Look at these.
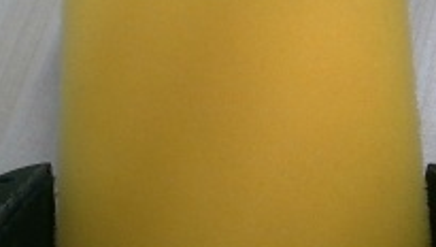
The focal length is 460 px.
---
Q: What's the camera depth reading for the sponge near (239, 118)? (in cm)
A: 8.9 centimeters.
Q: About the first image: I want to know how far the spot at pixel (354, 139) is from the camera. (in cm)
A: 8.8 centimeters.
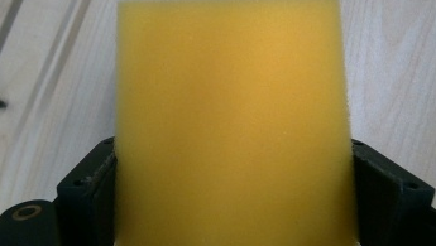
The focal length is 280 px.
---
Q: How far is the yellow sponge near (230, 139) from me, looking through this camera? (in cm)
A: 7.6 centimeters.
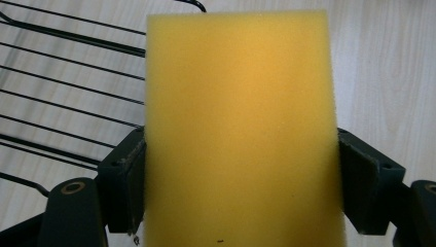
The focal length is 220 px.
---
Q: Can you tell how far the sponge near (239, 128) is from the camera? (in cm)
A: 7.5 centimeters.
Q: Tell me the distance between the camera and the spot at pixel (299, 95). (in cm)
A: 7.6 centimeters.
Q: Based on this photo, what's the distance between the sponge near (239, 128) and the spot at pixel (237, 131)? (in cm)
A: 0.1 centimeters.
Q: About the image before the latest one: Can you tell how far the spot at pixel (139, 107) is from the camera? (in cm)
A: 7.7 centimeters.
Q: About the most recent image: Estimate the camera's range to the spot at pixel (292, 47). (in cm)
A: 7.7 centimeters.
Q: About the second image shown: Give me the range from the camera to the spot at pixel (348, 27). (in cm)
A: 13.9 centimeters.
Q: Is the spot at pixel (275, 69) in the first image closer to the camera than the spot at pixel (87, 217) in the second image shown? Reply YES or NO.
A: NO.
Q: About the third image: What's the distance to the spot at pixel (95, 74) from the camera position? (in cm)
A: 20.1 centimeters.
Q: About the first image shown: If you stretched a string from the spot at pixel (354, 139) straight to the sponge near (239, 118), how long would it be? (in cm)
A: 2.2 centimeters.
